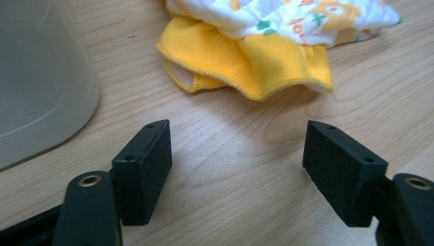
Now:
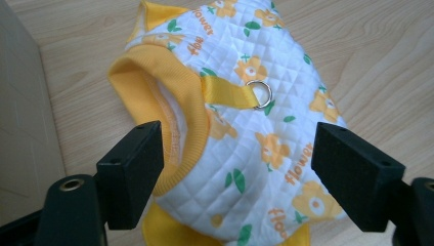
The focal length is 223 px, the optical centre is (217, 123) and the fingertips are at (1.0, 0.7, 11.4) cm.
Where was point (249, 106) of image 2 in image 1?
out of view
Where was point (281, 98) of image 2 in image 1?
out of view
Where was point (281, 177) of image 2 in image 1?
[297, 3]
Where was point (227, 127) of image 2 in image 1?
out of view
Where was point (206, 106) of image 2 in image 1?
out of view
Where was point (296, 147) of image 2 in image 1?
out of view
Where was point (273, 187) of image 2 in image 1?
[290, 9]
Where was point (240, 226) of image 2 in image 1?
[258, 18]
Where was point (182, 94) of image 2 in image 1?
out of view
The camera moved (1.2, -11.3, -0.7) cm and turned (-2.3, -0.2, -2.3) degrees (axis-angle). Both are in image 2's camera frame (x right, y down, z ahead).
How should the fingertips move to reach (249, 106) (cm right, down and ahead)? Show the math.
Match in image 1: out of view, so can't triangulate
Depth by eye ≈ 17.4 cm
Right of the camera = (x - centre x) × depth / focal length = (249 - 217) × 17.4 / 223 = 2.5 cm
Down from the camera = (y - centre y) × depth / focal length = (106 - 123) × 17.4 / 223 = -1.3 cm
From the fingertips = (right, down, depth) - fingertips = (2.5, -1.3, 17.4) - (1.0, 0.7, 11.4) = (1.5, -2.0, 6.0) cm
Would closing now pinch that exact spot? no
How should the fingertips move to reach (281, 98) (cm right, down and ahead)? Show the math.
Match in image 1: out of view, so can't triangulate
Depth by eye ≈ 17.2 cm
Right of the camera = (x - centre x) × depth / focal length = (281 - 217) × 17.2 / 223 = 4.9 cm
Down from the camera = (y - centre y) × depth / focal length = (98 - 123) × 17.2 / 223 = -1.9 cm
From the fingertips = (right, down, depth) - fingertips = (4.9, -1.9, 17.2) - (1.0, 0.7, 11.4) = (3.9, -2.6, 5.8) cm
Would closing now pinch that exact spot? no
